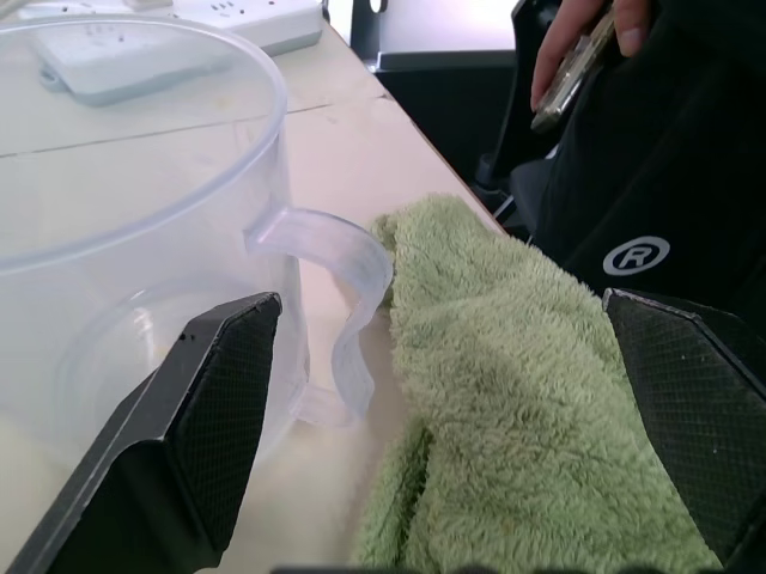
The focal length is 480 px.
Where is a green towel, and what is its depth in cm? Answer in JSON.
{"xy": [522, 469], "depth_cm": 11.7}
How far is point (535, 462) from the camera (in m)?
0.12
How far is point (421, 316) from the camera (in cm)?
15.4
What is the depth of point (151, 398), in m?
0.06
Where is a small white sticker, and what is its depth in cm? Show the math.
Location: (642, 254)
Edges: (603, 269), (668, 243)
Span in pixels = sqrt((668 - 603)^2 + (269 - 243)^2) = 70 px
Physical span ≈ 5.3 cm
Distance = focal length * physical span / span in pixels = 480 * 5.3 / 70 = 36.3 cm
